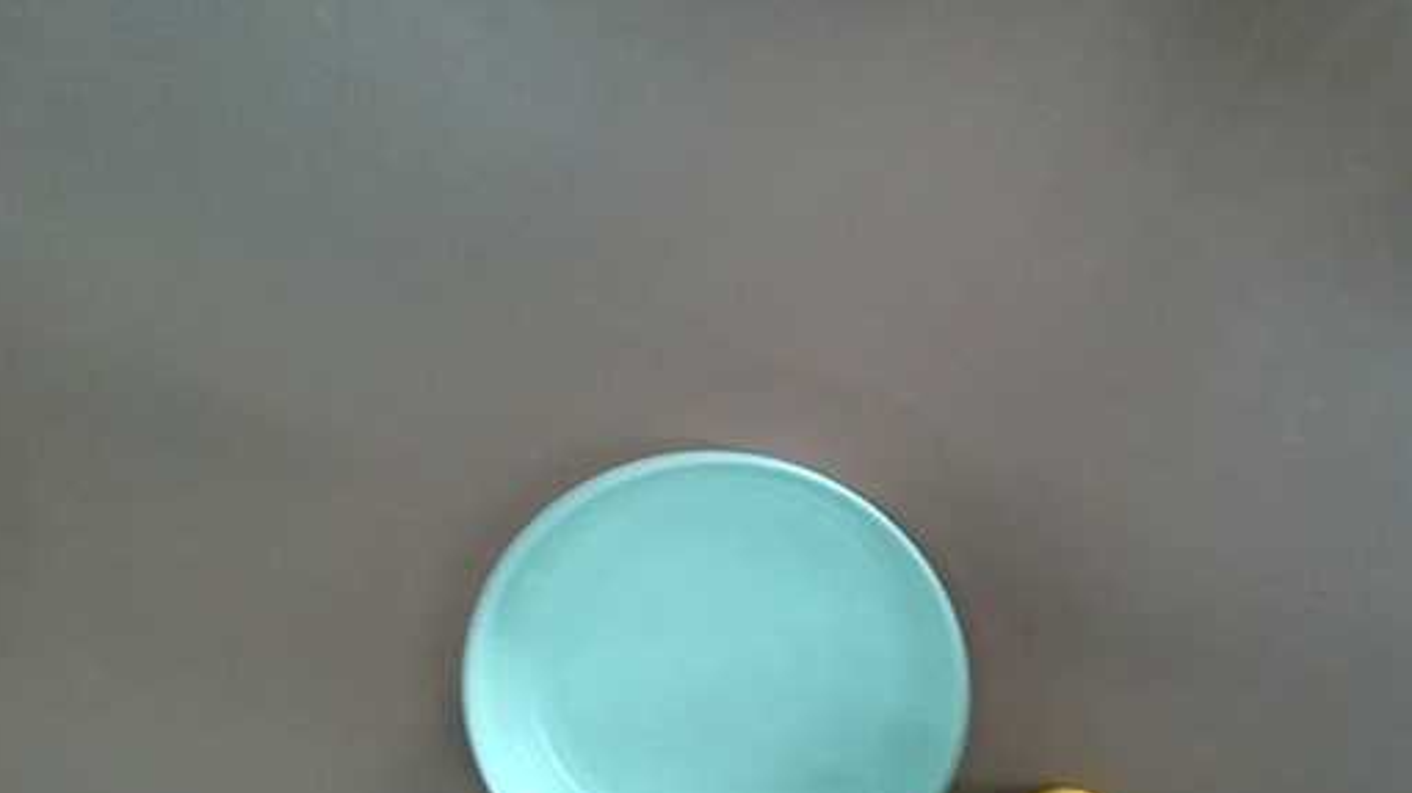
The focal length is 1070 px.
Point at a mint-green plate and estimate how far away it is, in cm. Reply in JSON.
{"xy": [717, 689], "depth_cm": 45.1}
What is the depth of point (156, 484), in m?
0.426
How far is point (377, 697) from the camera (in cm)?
44.9
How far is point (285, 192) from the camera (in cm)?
40.3
